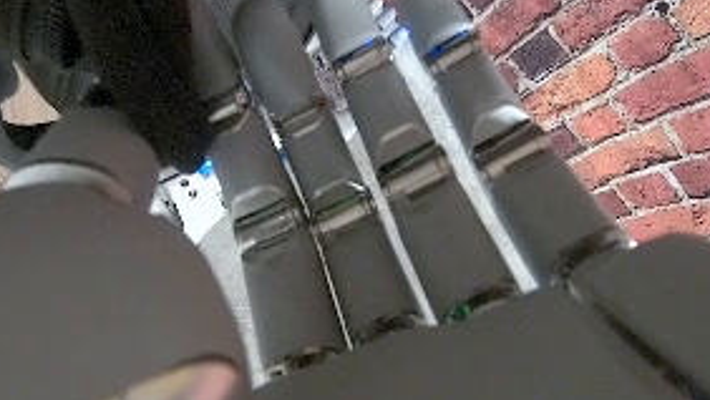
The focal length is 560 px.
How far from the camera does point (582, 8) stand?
2.695 feet

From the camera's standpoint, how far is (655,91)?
32.54 inches

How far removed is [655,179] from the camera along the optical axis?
92.0 cm

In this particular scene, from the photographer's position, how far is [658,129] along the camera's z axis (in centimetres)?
86.1

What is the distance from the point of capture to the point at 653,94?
2.728 ft

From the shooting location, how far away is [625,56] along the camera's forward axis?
0.822m

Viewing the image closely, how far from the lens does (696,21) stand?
2.387 ft

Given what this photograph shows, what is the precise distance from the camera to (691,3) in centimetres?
72.0
